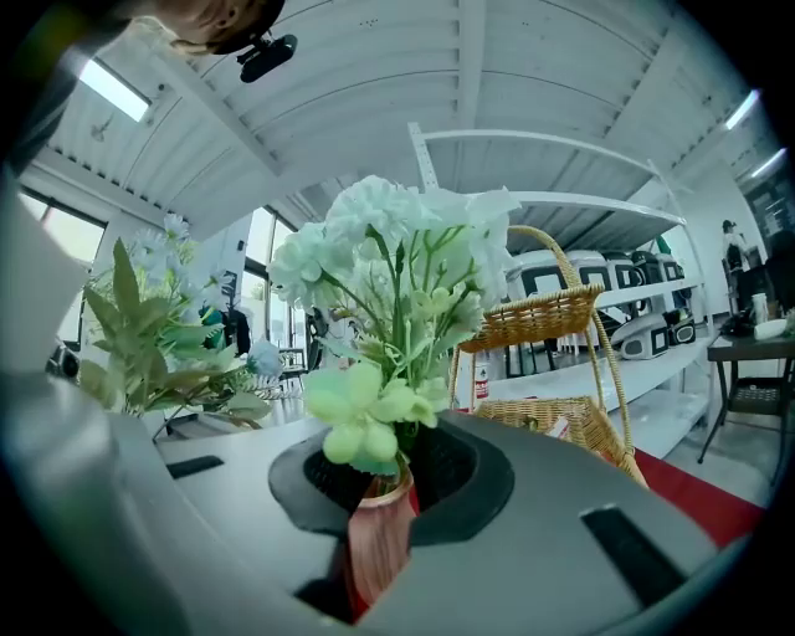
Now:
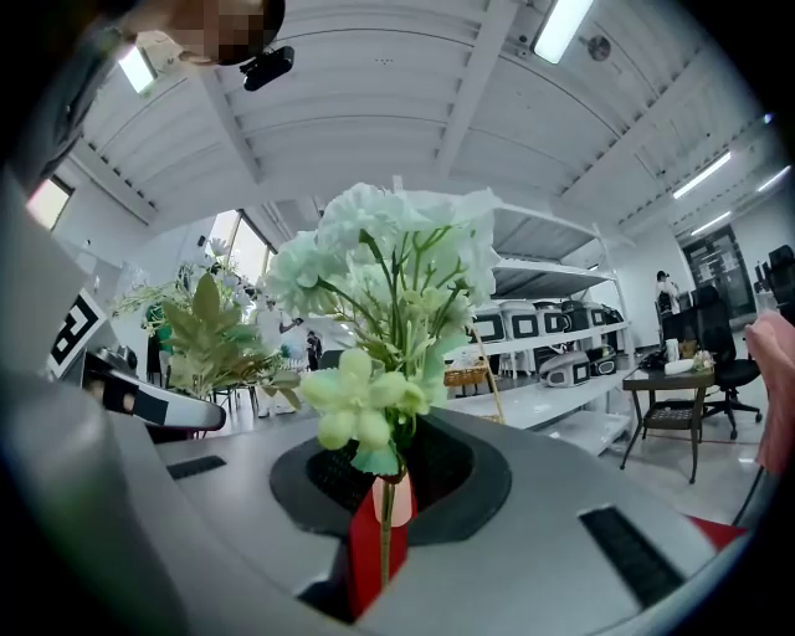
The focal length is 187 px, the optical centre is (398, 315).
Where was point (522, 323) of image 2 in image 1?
[592, 277]
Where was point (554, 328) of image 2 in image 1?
[627, 284]
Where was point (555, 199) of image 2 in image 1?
[599, 141]
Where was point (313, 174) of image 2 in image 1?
[330, 154]
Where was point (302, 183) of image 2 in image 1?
[321, 165]
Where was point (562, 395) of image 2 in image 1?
[638, 370]
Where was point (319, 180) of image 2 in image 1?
[338, 159]
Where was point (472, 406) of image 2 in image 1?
[536, 386]
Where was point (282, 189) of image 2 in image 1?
[302, 176]
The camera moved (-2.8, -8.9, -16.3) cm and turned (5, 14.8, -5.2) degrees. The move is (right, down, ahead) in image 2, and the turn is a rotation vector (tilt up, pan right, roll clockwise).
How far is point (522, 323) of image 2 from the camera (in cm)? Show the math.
Match in image 1: (592, 277)
Lens distortion: too large to triangulate
Depth by eye ≈ 102.2 cm
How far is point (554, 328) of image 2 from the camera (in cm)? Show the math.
Match in image 1: (627, 284)
Lens distortion: too large to triangulate
Depth by eye ≈ 111.1 cm
